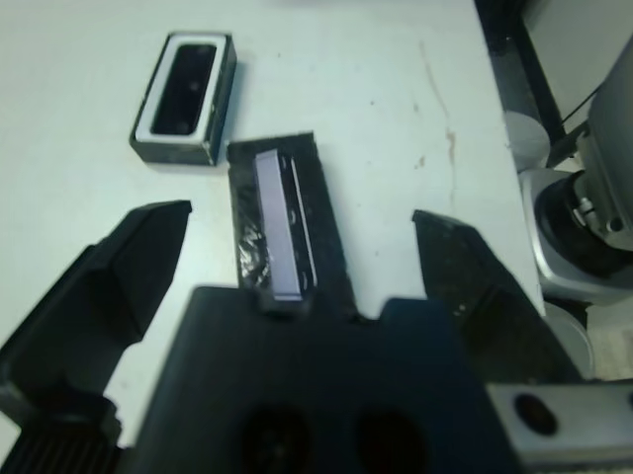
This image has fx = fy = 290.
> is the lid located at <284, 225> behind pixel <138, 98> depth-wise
Nope.
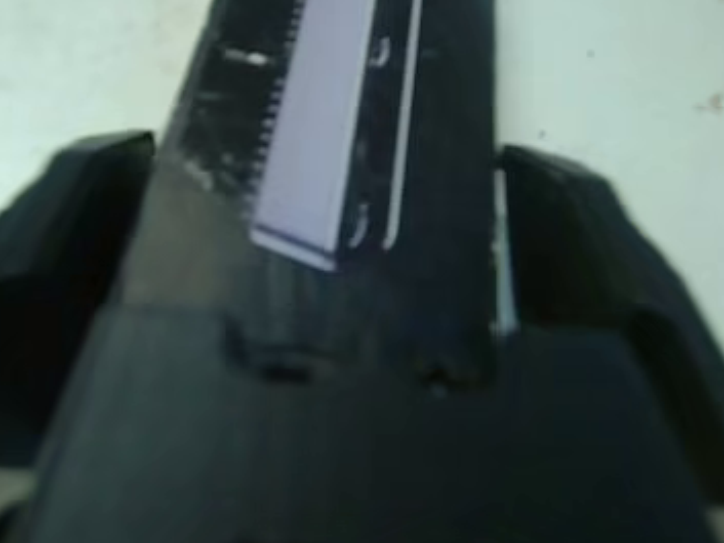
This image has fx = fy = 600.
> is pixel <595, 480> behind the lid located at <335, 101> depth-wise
Nope.
